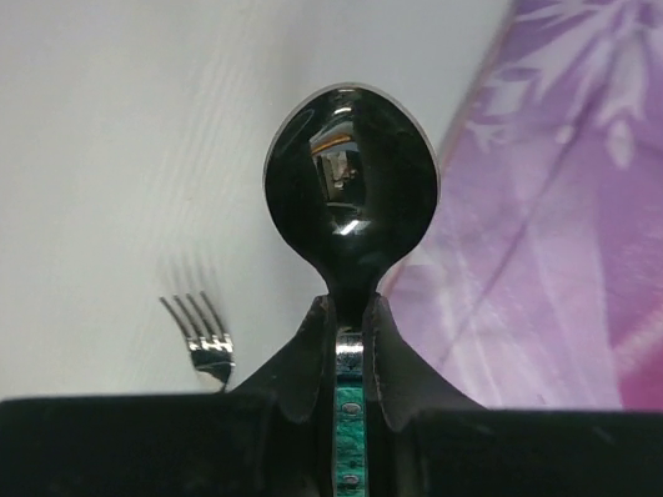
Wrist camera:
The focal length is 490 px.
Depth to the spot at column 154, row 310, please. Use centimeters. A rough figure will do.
26 centimeters from the camera.
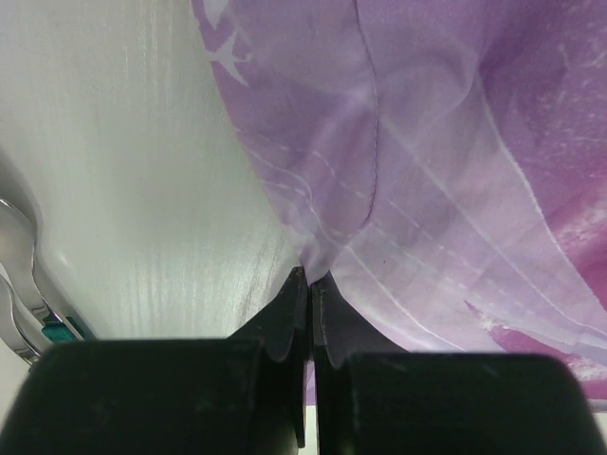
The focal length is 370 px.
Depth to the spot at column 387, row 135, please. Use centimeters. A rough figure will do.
11 centimeters from the camera.
